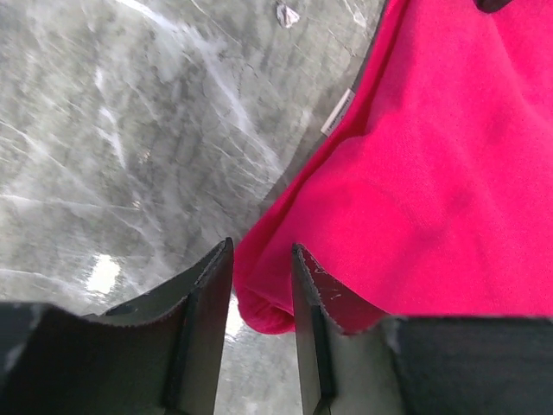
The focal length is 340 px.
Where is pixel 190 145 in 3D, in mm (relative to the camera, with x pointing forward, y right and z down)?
(154, -38, -29)

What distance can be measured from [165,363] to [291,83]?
5.30 inches

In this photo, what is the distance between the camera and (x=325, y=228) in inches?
5.94

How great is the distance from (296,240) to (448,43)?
11.1 cm

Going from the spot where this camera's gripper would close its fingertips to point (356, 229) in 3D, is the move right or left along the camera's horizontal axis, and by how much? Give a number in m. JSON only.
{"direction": "right", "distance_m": 0.042}

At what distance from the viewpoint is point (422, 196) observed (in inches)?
5.94

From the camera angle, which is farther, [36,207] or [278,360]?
[278,360]

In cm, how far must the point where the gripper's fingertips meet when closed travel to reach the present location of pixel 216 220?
2.9

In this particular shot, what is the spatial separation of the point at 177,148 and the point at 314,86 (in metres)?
0.07

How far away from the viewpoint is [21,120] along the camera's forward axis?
5.29 inches

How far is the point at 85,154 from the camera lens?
14.3cm

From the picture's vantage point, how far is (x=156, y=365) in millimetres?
59

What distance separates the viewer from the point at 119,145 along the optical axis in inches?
5.73

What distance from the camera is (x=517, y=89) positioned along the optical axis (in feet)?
0.51

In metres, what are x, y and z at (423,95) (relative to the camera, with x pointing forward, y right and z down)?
(0.146, 0.064, -0.050)

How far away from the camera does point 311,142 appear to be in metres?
0.17

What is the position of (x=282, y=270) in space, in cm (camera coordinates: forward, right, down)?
(15.2, 0.3, 2.7)

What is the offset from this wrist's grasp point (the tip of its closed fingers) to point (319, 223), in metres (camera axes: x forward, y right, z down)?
(0.002, 0.026, -0.012)

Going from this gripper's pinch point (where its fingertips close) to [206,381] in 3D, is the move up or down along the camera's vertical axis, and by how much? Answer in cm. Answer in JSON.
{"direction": "down", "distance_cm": 3.3}

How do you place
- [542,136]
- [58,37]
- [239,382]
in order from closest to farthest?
[58,37]
[542,136]
[239,382]

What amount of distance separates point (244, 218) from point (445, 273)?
101mm

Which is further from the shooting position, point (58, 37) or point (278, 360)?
point (278, 360)

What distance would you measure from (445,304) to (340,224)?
70 mm

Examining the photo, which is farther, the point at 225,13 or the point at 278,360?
the point at 278,360

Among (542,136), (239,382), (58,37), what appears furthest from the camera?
(239,382)

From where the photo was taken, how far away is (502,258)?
16.4cm
